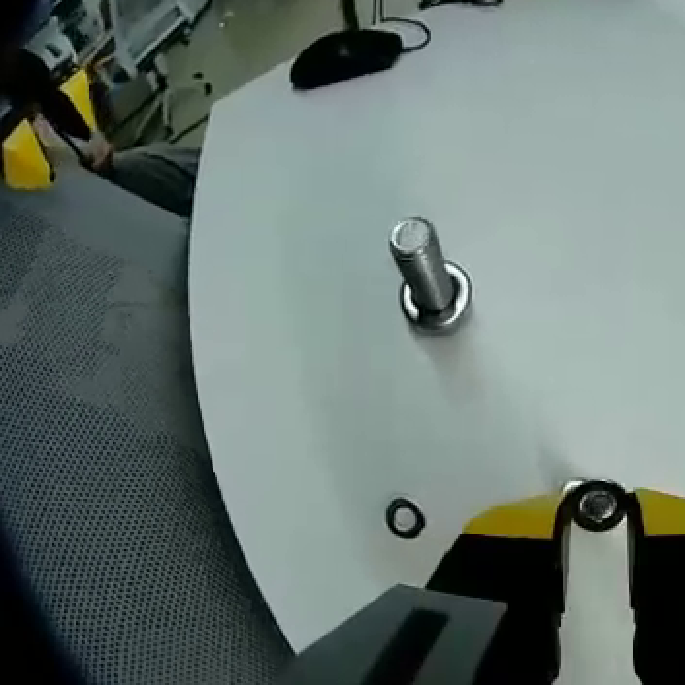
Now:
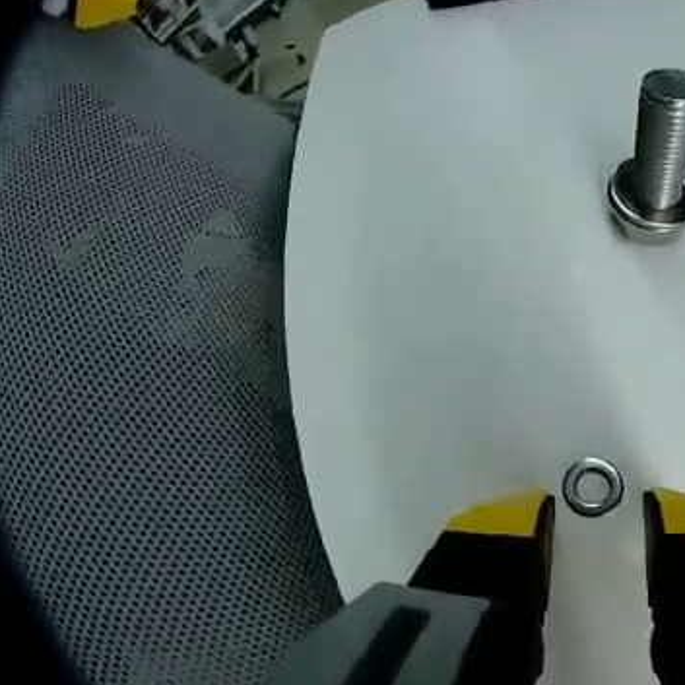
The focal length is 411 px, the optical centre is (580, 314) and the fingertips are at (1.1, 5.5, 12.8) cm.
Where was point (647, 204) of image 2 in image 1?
[427, 309]
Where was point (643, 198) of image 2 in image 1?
[424, 305]
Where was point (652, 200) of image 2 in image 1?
[429, 307]
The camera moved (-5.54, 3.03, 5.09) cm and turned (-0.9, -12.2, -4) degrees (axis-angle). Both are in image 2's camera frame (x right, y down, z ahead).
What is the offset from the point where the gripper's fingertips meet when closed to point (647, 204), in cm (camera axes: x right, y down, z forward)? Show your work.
Same point in image 1: (427, 309)
Lens distortion: too large to triangulate
Estimated depth ≈ 14.4 cm
Right of the camera ≈ 2.4 cm
Down from the camera ≈ -4.0 cm
From the fingertips = (right, down, depth) − fingertips = (2.4, -4.0, 14.4) − (1.1, 5.5, 12.8) = (1.3, -9.5, 1.6) cm
If I closed now, would that point be between the fingertips? no
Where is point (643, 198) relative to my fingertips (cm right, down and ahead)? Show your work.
Same point in image 1: (424, 305)
Lens distortion: too large to triangulate
Estimated depth ≈ 14.3 cm
Right of the camera ≈ 2.3 cm
Down from the camera ≈ -4.2 cm
From the fingertips = (right, down, depth) − fingertips = (2.3, -4.2, 14.3) − (1.1, 5.5, 12.8) = (1.2, -9.7, 1.5) cm
If I closed now, would that point be between the fingertips? no
